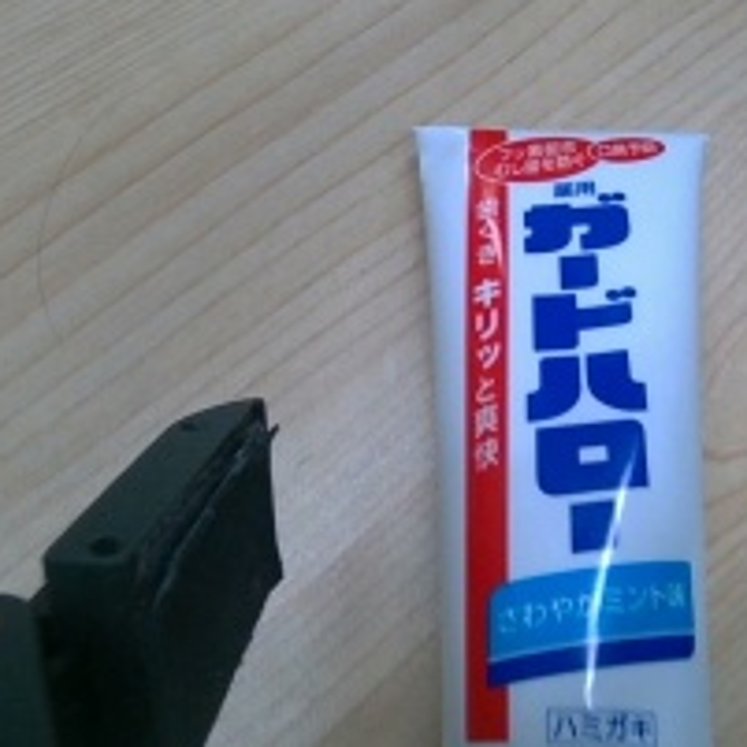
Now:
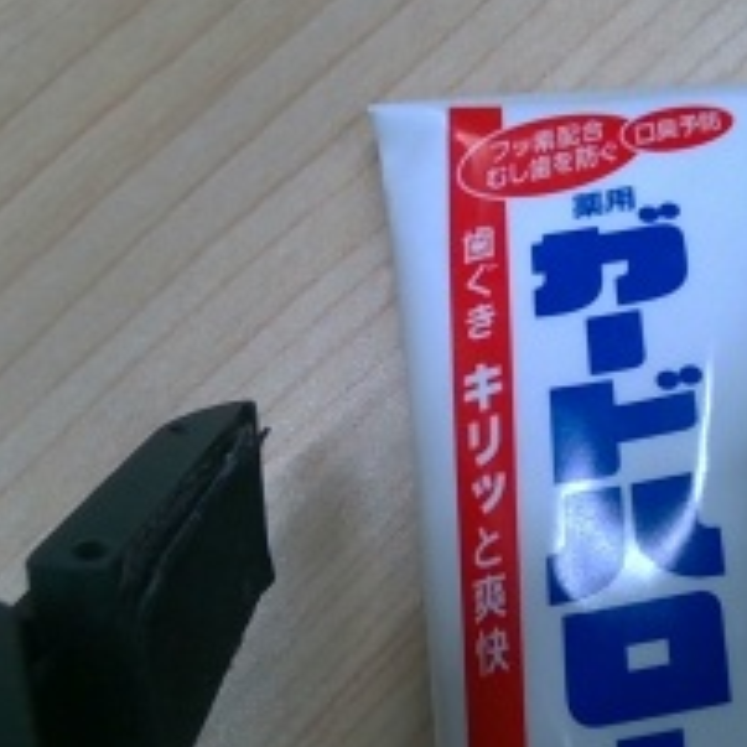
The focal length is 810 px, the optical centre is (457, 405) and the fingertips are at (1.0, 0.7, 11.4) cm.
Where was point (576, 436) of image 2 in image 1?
[549, 326]
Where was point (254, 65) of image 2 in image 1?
[330, 100]
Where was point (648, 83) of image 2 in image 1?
[610, 132]
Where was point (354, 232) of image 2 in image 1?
[394, 215]
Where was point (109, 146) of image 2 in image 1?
[220, 146]
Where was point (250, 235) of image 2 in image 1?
[319, 212]
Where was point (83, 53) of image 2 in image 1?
[206, 85]
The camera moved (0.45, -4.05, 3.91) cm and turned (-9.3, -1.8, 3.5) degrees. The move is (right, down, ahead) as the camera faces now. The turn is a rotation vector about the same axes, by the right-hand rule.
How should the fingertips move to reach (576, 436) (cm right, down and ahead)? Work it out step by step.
Match in image 1: (549, 326)
Lens distortion: small
Without the rotation = (549, 326) rotated by (9.3, 1.8, -3.5) degrees = (569, 183)
Disparity in y = 183 - 436 = -253 px
Pixels from centre = 183 - 405 = -222 px
Depth = (focal length · move down - pixels from centre · move ahead) / disparity = (810 · (-4.05) - (-222) · 3.91) / (-253) = (-3280.5 - (-868.02)) / (-253) = -2412.48 / (-253) = 9.5 cm
Right of the camera = (x - centre x) · depth / focal length = (576 - 457) · 9.5 / 810 = 1.4 cm
Down from the camera = (y - centre y) · depth / focal length = (436 - 405) · 9.5 / 810 = 0.4 cm
Offset = (right, down, depth) - fingertips = (1.4, 0.4, 9.5) - (1.0, 0.7, 11.4) = (0.4, -0.3, -1.9) cm
Would closing now pinch that exact spot? yes
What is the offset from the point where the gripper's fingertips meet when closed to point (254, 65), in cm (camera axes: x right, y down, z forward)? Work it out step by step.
Match in image 1: (330, 100)
Lens distortion: small
Without the rotation = (330, 100) rotated by (9.3, 1.8, -3.5) degrees = (323, -51)
Disparity in y = -51 - 65 = -116 px
Pixels from centre = -51 - 405 = -456 px
Depth = (focal length · move down - pixels from centre · move ahead) / disparity = (810 · (-4.05) - (-456) · 3.91) / (-116) = (-3280.5 - (-1782.96)) / (-116) = -1497.54 / (-116) = 12.9 cm
Right of the camera = (x - centre x) · depth / focal length = (254 - 457) · 12.9 / 810 = -3.2 cm
Down from the camera = (y - centre y) · depth / focal length = (65 - 405) · 12.9 / 810 = -5.4 cm
Offset = (right, down, depth) - fingertips = (-3.2, -5.4, 12.9) - (1.0, 0.7, 11.4) = (-4.2, -6.1, 1.5) cm
Would closing now pinch that exact spot? no
